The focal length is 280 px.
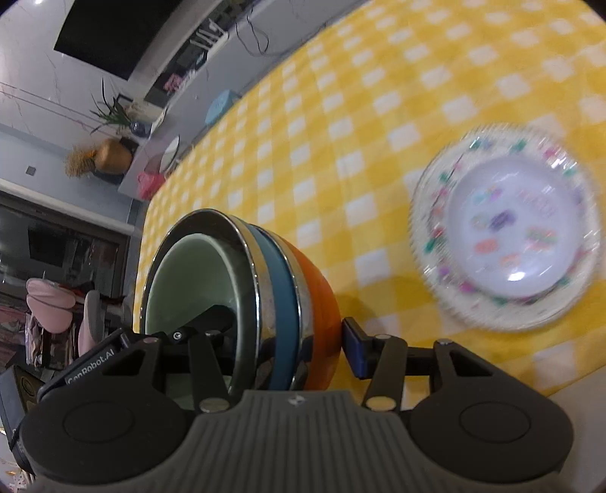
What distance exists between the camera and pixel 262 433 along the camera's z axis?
0.05m

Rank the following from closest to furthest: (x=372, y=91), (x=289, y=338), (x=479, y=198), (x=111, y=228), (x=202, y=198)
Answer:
1. (x=289, y=338)
2. (x=479, y=198)
3. (x=372, y=91)
4. (x=202, y=198)
5. (x=111, y=228)

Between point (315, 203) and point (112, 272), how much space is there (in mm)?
2753

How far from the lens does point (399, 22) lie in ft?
0.92

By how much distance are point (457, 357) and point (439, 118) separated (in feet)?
0.76

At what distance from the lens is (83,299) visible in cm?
142.6

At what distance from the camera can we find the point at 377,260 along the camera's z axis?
235 millimetres

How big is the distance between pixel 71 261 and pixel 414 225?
11.803ft

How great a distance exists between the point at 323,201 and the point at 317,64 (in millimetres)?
258

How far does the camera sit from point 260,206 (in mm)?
364

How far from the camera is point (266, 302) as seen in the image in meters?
0.10

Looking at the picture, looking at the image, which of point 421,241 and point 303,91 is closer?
point 421,241

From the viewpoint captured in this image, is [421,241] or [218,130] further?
[218,130]

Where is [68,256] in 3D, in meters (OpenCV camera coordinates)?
(-2.731, 0.009, 2.562)

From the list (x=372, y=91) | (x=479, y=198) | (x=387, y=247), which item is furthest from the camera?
(x=372, y=91)

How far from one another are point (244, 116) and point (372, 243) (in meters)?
0.38

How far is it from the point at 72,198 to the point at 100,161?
0.52 m

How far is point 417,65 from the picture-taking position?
0.814ft

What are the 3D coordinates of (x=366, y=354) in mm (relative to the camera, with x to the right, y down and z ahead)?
(25, 36, 99)

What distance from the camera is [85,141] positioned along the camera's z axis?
1.83 metres

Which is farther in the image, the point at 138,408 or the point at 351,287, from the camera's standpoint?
the point at 351,287

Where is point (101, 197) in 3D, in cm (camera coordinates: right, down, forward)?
(-187.4, -55.5, 219.4)

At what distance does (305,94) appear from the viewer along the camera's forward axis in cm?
37.0
